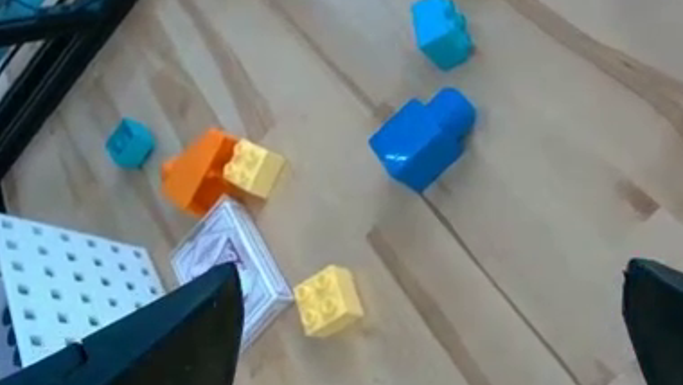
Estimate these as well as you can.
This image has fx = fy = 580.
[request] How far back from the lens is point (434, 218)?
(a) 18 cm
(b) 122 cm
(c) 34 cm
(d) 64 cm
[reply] (c)
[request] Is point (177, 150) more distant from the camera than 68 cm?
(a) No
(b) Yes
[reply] (a)
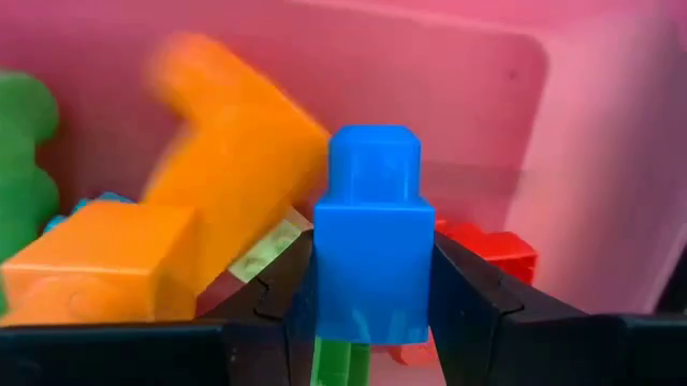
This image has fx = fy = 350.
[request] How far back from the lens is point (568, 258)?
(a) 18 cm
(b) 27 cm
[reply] (a)
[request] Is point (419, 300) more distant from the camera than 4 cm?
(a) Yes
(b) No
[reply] (a)
